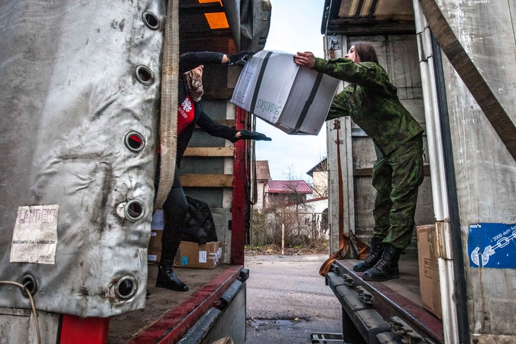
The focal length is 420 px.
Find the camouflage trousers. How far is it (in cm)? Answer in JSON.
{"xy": [397, 192], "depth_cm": 297.1}
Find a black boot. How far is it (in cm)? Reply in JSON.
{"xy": [385, 265], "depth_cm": 300.2}
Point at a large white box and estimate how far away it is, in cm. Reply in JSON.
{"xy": [284, 92], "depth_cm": 279.0}
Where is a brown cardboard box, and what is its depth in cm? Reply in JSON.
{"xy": [429, 269], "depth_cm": 226.7}
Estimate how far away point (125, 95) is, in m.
1.609
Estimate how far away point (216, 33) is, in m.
4.040
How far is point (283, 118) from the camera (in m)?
2.870
